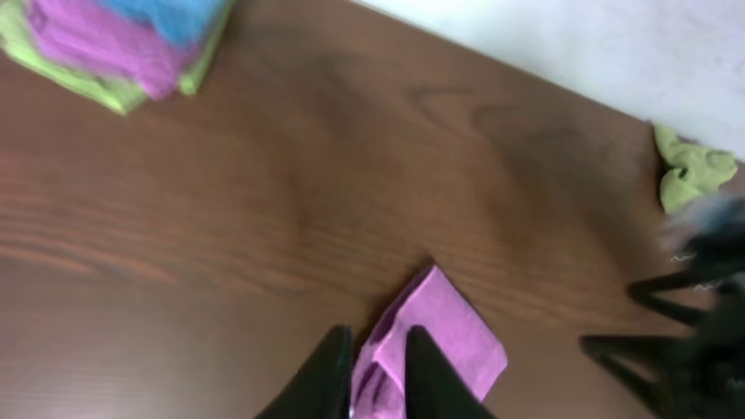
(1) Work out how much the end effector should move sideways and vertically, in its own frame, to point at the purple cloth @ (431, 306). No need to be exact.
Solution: 0.05 meters to the right, then 0.17 meters down
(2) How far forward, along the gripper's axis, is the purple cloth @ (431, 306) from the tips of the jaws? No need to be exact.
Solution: About 0.22 meters
